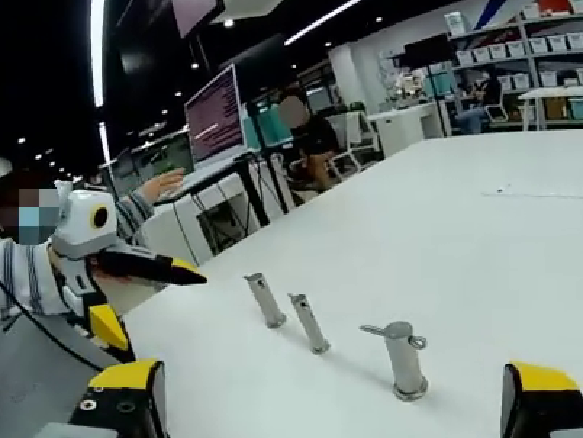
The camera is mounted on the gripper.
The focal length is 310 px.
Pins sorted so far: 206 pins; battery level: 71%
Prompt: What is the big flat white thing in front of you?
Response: A table

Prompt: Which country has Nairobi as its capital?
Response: Kenya

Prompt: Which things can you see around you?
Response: I can see metal pins, a white table, robot grippers, monitors, people, chairs and shelves of boxes.

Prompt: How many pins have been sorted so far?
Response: 206 pins

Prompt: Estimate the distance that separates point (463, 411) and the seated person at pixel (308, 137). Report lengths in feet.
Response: Somewhere around 8.0 feet.

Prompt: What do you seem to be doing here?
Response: I seem to be handling small metal pins on a white table.

